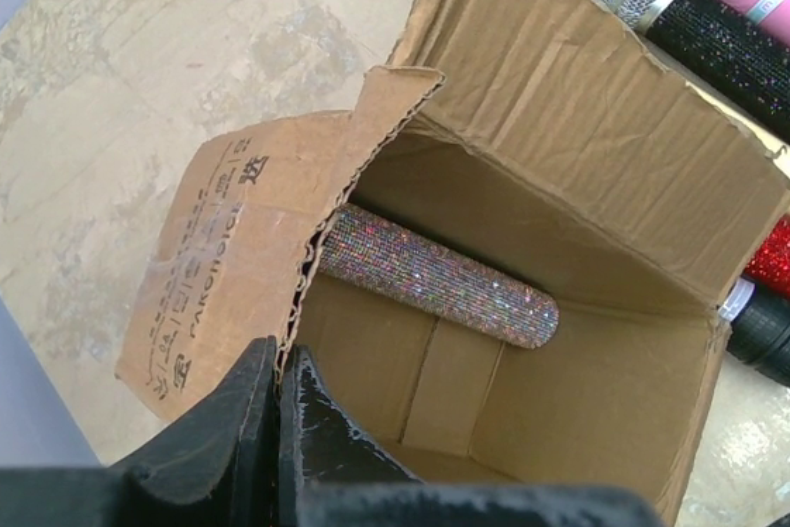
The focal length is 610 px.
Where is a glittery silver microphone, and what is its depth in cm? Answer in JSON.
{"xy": [378, 257], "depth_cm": 30.7}
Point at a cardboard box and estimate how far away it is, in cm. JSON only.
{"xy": [565, 165], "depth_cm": 22.5}
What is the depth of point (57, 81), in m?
0.56
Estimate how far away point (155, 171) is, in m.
0.52
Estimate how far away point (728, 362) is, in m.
0.38
